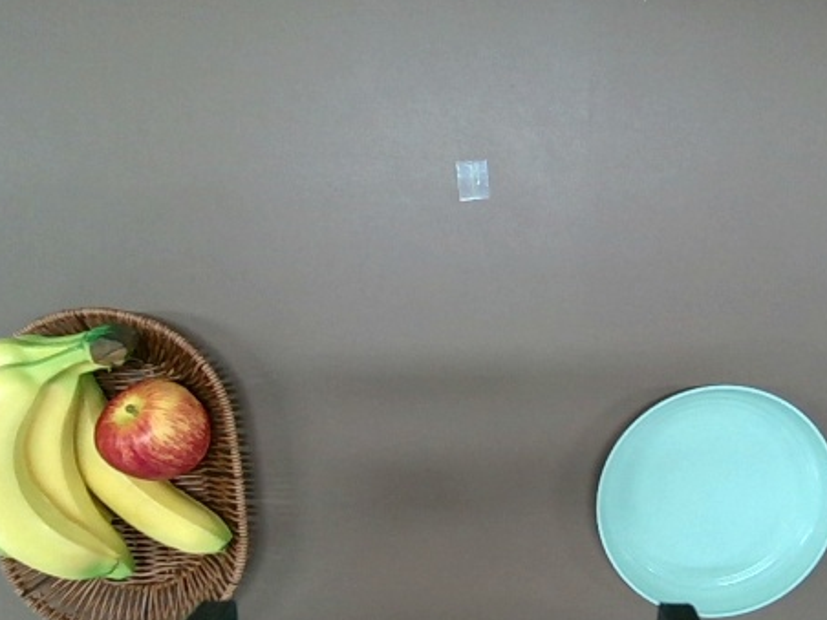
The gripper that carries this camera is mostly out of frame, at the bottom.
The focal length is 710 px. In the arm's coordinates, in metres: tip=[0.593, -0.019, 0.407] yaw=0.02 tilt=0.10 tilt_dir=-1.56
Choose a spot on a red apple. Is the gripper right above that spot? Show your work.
Red apple: at (152, 434)
Spot straight below the gripper: (481, 333)
Offset right in the image ≈ -0.237 m
Offset up in the image ≈ -0.057 m
Image right, in the arm's axes = (cos(yaw), sin(yaw)) = (cos(0.02), sin(0.02)) = (1.000, 0.020)
Image up, in the arm's axes = (-sin(yaw), cos(yaw)) = (-0.020, 1.000)
Move = offset right × image right + offset up × image up = -0.237 × (1.000, 0.020) + (-0.057) × (-0.020, 1.000) = (-0.236, -0.062) m
New position = tip + move = (0.593, -0.019) + (-0.236, -0.062) = (0.357, -0.081) m
Length of the move = √((-0.236)² + (-0.062)²) = 0.244 m
Lined up (within 0.02 m)? 0.244 ≥ 0.02, so no
